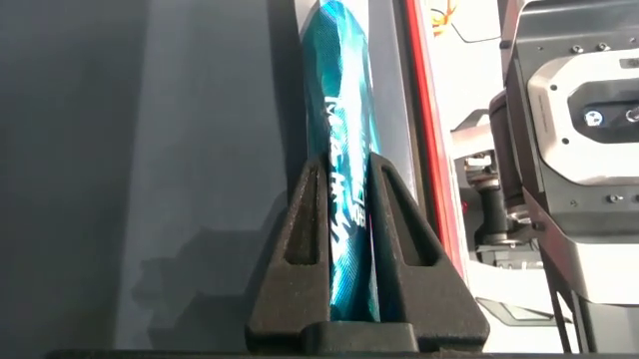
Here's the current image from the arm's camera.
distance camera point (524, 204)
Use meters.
0.375 meters
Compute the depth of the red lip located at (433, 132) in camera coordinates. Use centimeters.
17.0 centimeters
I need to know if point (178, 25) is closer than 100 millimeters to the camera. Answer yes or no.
no
